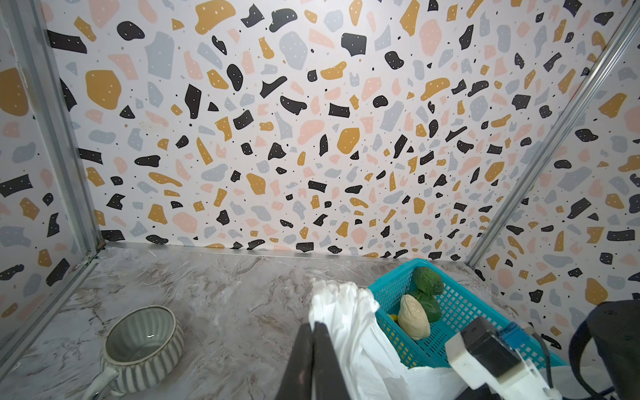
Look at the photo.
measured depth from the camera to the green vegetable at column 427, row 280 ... 55.2 centimeters
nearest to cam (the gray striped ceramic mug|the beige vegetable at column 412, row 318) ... The gray striped ceramic mug
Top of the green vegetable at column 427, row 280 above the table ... 11.0 centimeters
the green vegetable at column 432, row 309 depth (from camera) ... 53.6 centimeters
